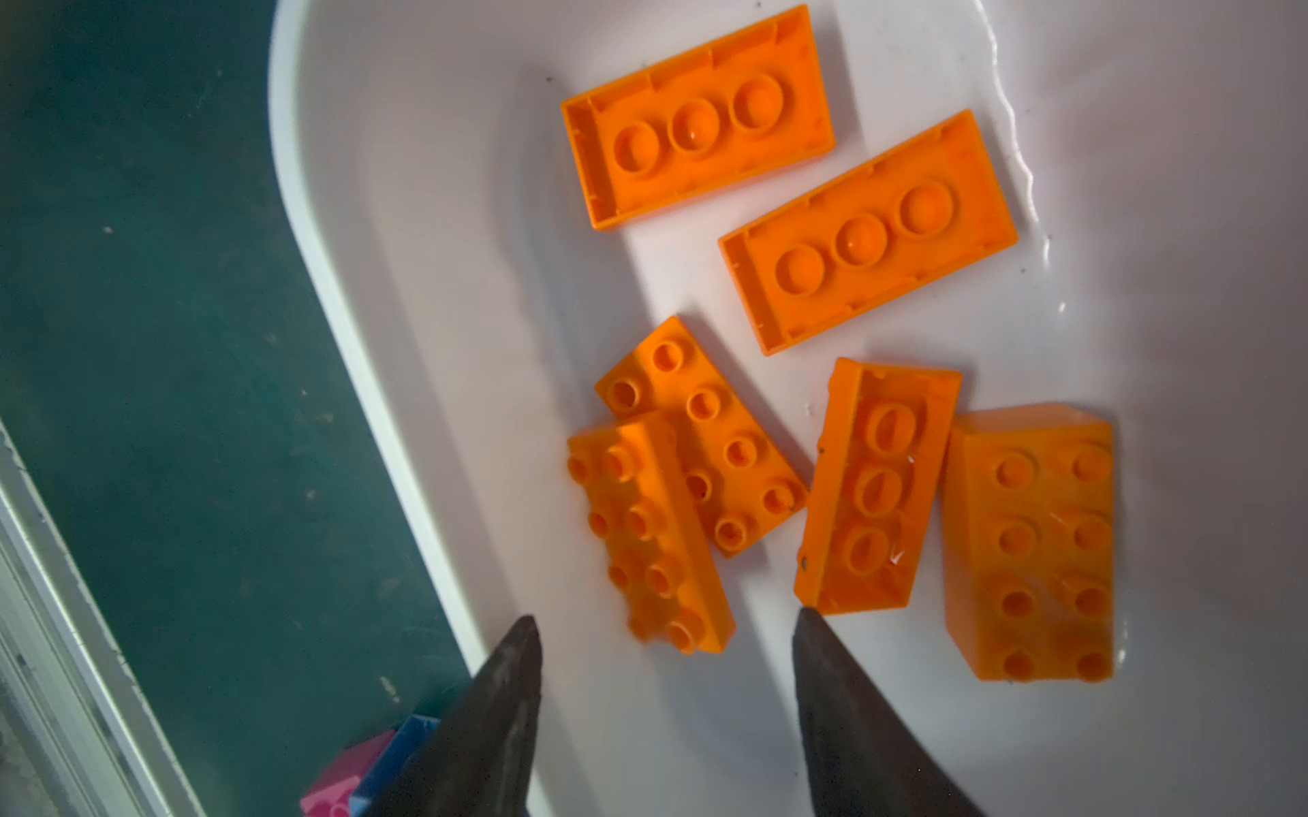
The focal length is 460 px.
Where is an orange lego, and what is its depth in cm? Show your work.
Pixel: (910, 216)
Opposite edges: (841, 175), (897, 297)
Apparent size = √((897 - 841)² + (297 - 175)²) = 134 px
Actual size ≈ 3.1 cm
Depth = focal length × actual size / apparent size = 460 × 3.1 / 134 = 10.6 cm
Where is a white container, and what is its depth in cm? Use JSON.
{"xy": [1138, 313], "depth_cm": 11.3}
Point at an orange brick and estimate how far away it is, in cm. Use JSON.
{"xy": [1029, 472], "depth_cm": 11.1}
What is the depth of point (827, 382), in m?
0.135
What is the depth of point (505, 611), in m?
0.102
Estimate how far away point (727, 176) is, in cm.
11.4
